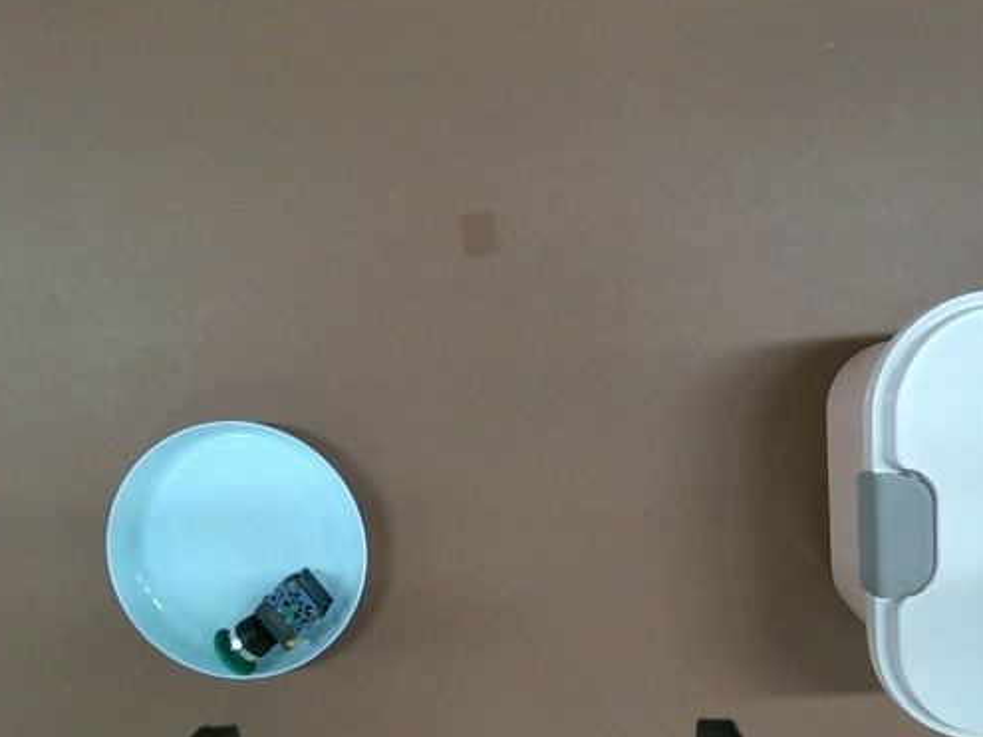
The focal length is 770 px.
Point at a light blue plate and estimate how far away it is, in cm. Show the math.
Position in the image: (231, 505)
Edges: (108, 549), (366, 549)
Size in pixels = 366 − 108 = 258 px
Actual size ≈ 18.5 cm
Distance from the camera = focal length × actual size / size in pixels = 770 × 18.5 / 258 = 55.2 cm
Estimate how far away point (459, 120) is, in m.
0.519
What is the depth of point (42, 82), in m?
0.524
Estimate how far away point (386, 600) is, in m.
0.559
